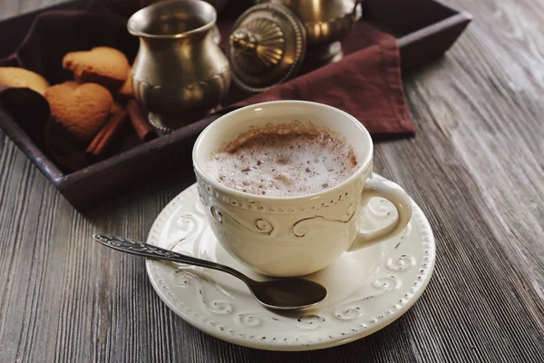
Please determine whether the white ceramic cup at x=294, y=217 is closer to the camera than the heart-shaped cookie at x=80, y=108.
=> Yes.
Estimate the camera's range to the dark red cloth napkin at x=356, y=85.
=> 60.2 centimetres.
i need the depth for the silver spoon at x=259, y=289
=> It's roughly 42.4 centimetres from the lens.
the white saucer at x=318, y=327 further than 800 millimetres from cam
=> No.
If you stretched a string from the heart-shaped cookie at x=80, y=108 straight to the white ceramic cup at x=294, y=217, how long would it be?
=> Estimated: 23.5 centimetres.
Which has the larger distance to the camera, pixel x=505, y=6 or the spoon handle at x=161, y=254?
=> That's pixel x=505, y=6.
